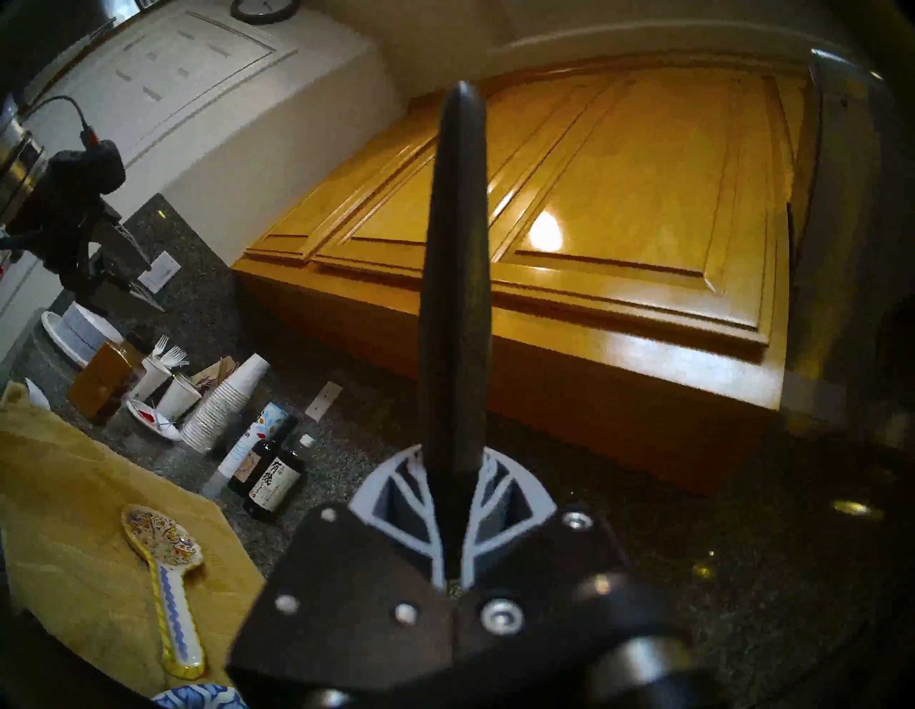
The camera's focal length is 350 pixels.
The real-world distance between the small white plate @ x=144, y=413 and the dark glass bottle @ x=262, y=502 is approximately 36 centimetres.
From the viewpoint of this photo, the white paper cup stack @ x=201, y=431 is 82 centimetres away.
